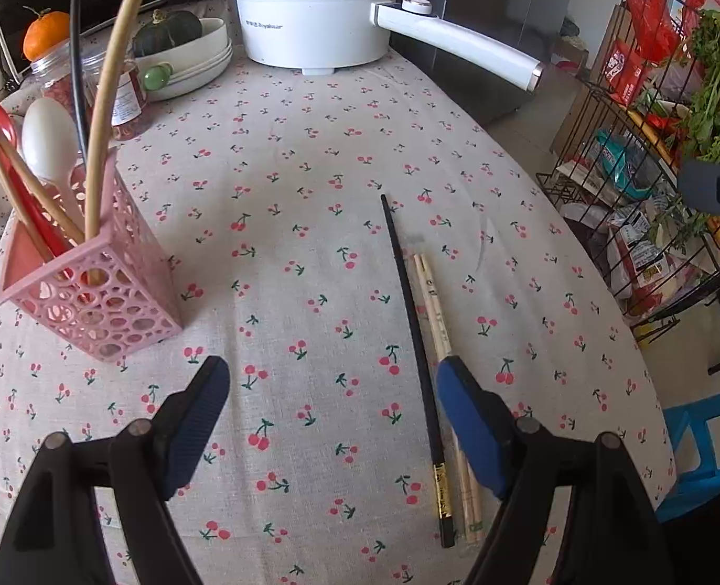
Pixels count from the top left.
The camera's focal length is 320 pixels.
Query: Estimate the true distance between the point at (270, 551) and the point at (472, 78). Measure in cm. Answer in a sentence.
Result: Between the point at (270, 551) and the point at (472, 78), the distance is 81.6 centimeters.
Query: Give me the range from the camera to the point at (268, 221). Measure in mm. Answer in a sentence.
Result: In camera coordinates, the point at (268, 221) has a depth of 232 millimeters.
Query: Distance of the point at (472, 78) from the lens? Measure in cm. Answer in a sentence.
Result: Along the camera's viewing axis, the point at (472, 78) is 57.4 centimeters out.
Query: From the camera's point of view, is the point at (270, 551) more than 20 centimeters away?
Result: No.
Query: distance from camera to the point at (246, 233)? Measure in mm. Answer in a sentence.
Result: The z-distance from the camera to the point at (246, 233) is 225 millimeters.
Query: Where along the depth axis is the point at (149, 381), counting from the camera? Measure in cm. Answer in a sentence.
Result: In camera coordinates, the point at (149, 381) has a depth of 16.5 centimeters.
